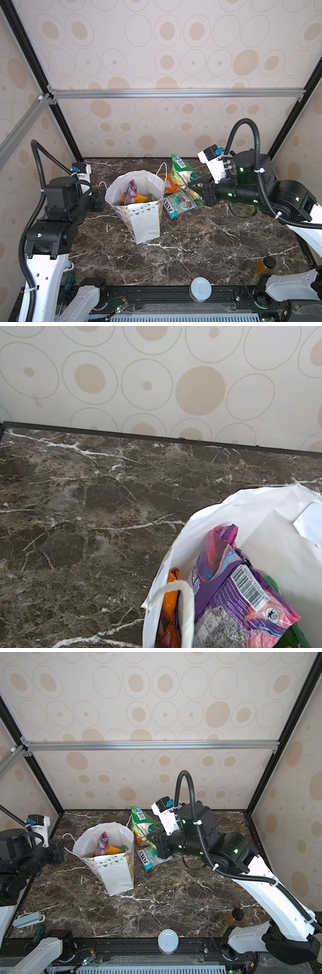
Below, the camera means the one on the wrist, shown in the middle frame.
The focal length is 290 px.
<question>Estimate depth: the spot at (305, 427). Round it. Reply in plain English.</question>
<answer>The camera sees the spot at (305, 427) at a depth of 69 cm.</answer>
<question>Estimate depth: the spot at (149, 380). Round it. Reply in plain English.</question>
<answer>The camera sees the spot at (149, 380) at a depth of 61 cm.</answer>
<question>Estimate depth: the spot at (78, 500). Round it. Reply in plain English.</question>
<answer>The camera sees the spot at (78, 500) at a depth of 54 cm.</answer>
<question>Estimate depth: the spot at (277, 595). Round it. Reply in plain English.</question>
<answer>The camera sees the spot at (277, 595) at a depth of 21 cm.</answer>
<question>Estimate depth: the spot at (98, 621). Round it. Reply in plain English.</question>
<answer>The camera sees the spot at (98, 621) at a depth of 42 cm.</answer>
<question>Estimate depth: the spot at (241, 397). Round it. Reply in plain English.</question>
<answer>The camera sees the spot at (241, 397) at a depth of 63 cm.</answer>
